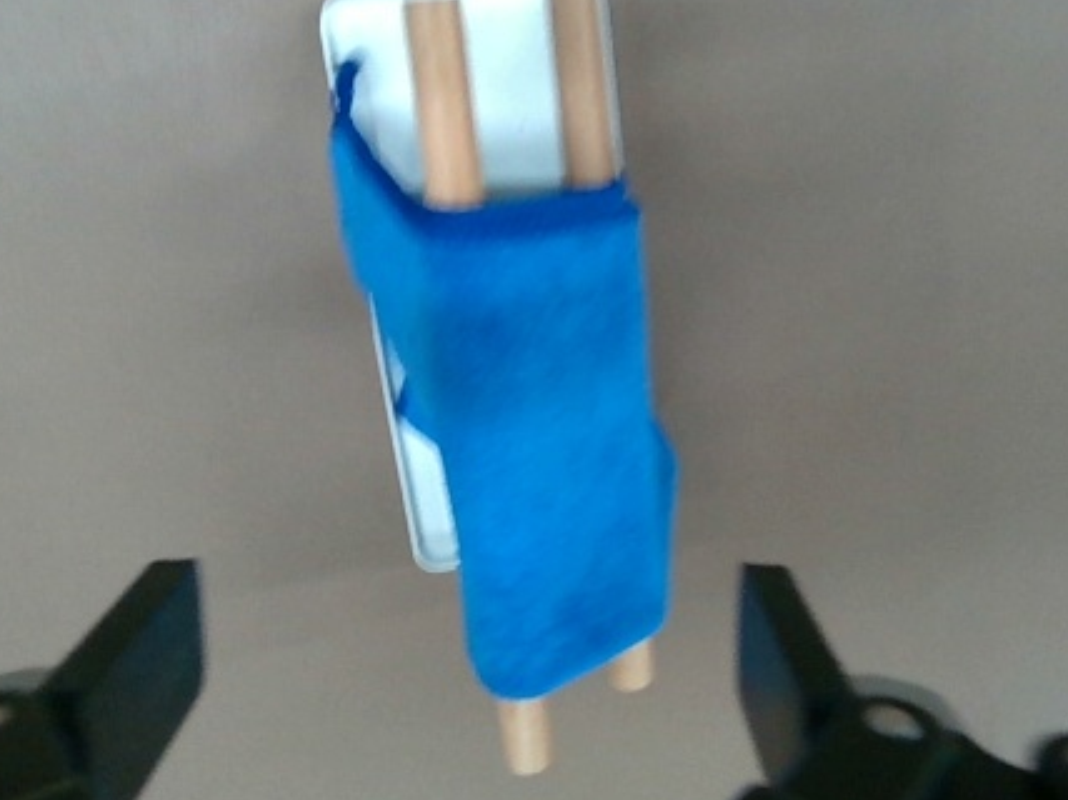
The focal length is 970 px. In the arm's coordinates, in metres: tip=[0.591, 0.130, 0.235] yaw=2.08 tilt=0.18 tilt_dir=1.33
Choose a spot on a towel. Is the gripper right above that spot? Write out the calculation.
Towel: at (523, 406)
Where the gripper would land: (440, 399)
Error right in the image ≈ 0.024 m
Error up in the image ≈ -0.003 m
Image right, in the arm's axes = (cos(yaw), sin(yaw)) = (cos(2.08), sin(2.08)) = (-0.487, 0.873)
Image up, in the arm's axes = (-sin(yaw), cos(yaw)) = (-0.873, -0.487)
Move = error right × image right + error up × image up = 0.024 × (-0.487, 0.873) + (-0.003) × (-0.873, -0.487) = (-0.009, 0.022) m
Target = tip + move = (0.591, 0.130) + (-0.009, 0.022) = (0.582, 0.152) m
Length of the move = √((-0.009)² + 0.022²) = 0.024 m
Lined up (within 0.02 m)? 0.024 ≥ 0.02, so no
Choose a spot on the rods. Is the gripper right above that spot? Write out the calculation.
Rods: at (443, 113)
Where the gripper would land: (440, 399)
Error right in the image ≈ 0.003 m
Error up in the image ≈ 0.081 m
Image right, in the arm's axes = (cos(yaw), sin(yaw)) = (cos(2.08), sin(2.08)) = (-0.487, 0.873)
Image up, in the arm's axes = (-sin(yaw), cos(yaw)) = (-0.873, -0.487)
Move = error right × image right + error up × image up = 0.003 × (-0.487, 0.873) + 0.081 × (-0.873, -0.487) = (-0.072, -0.037) m
Target = tip + move = (0.591, 0.130) + (-0.072, -0.037) = (0.519, 0.093) m
Length of the move = √((-0.072)² + (-0.037)²) = 0.081 m
Lined up (within 0.02 m)? 0.081 ≥ 0.02, so no
